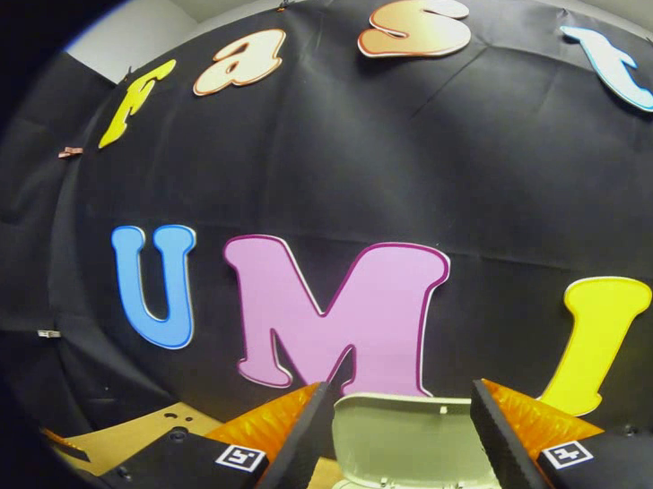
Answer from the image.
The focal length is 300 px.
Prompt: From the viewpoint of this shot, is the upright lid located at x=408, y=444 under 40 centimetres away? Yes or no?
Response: yes

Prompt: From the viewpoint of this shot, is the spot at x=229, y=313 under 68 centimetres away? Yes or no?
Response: yes

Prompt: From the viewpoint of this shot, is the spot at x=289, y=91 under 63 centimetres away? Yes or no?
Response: yes

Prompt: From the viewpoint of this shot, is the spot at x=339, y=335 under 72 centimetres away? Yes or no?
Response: yes

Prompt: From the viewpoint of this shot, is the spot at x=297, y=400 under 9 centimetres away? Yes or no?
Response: no

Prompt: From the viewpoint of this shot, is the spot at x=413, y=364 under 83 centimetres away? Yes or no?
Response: yes

